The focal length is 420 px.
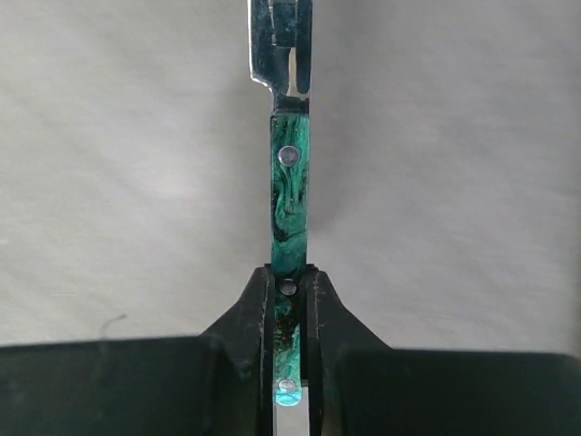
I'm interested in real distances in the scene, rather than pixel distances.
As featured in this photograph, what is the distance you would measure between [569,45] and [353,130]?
87mm

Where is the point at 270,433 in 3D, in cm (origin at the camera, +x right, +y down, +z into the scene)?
(-0.4, 4.0, 7.7)

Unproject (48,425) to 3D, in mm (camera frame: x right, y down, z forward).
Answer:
(-18, 15, 31)

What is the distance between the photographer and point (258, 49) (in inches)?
4.43

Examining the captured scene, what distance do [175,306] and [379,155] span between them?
4.42 inches

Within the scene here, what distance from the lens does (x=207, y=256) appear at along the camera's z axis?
183mm

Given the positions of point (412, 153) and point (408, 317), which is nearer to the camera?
point (412, 153)

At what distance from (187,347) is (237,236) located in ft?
0.467

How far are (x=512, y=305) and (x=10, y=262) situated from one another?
0.229 metres

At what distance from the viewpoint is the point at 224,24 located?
0.492 ft

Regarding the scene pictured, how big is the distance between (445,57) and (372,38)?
2.9 centimetres

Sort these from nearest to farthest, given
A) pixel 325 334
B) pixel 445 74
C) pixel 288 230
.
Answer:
pixel 325 334
pixel 288 230
pixel 445 74

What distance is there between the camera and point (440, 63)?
0.157m

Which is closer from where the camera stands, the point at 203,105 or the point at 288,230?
the point at 288,230

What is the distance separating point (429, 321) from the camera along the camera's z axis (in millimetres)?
200

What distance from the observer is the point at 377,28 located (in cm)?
15.2

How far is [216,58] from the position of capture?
0.505 feet

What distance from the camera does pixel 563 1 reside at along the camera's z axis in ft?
0.494

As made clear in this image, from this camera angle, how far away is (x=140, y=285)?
0.613ft

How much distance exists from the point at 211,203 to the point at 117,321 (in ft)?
0.241

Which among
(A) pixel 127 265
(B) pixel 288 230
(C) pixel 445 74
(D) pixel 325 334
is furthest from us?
(A) pixel 127 265

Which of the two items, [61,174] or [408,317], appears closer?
[61,174]

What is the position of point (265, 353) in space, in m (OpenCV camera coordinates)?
(-0.005, 0.025, 0.077)
